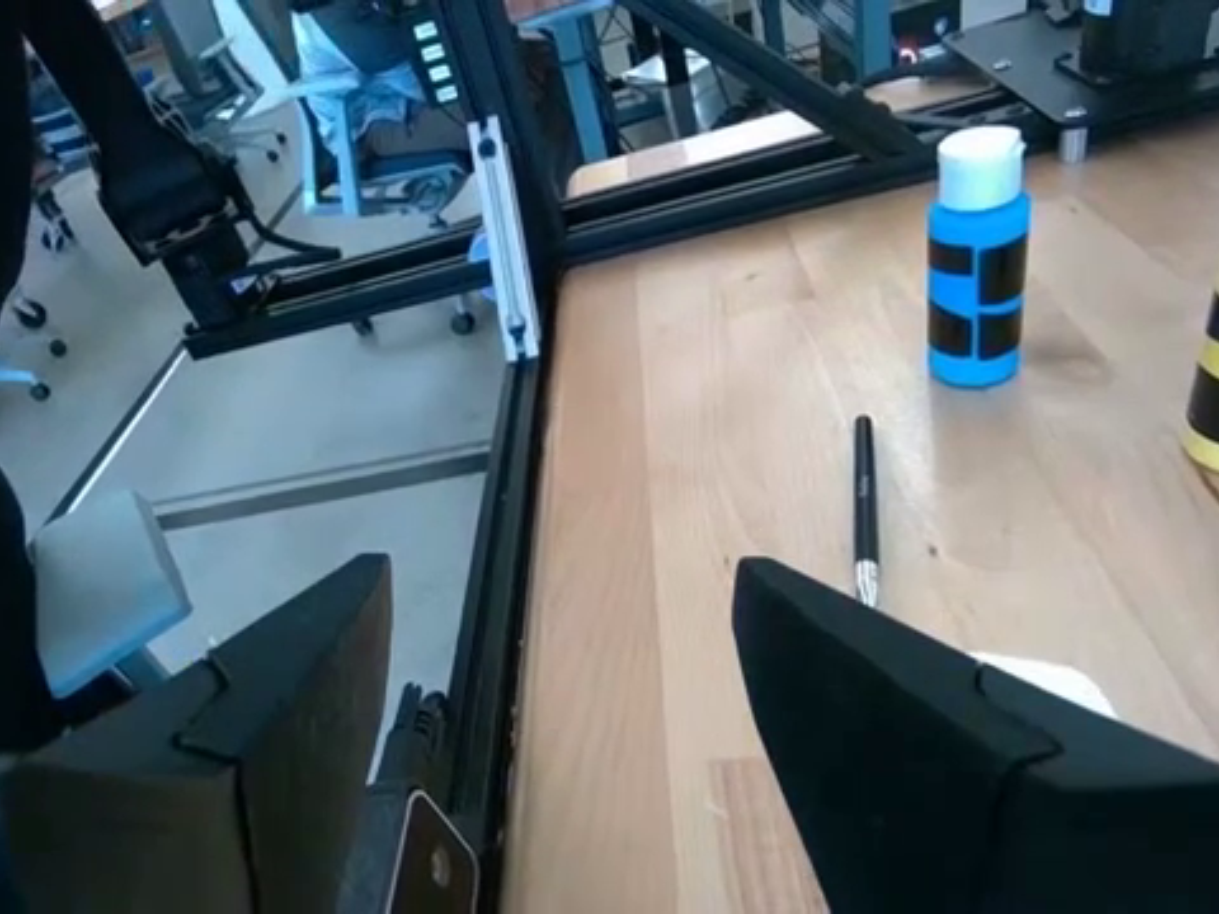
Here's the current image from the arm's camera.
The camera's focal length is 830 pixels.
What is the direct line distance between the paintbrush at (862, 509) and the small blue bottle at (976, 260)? 0.104 m
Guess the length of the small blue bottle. 0.101 m
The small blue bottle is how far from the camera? 0.308 m
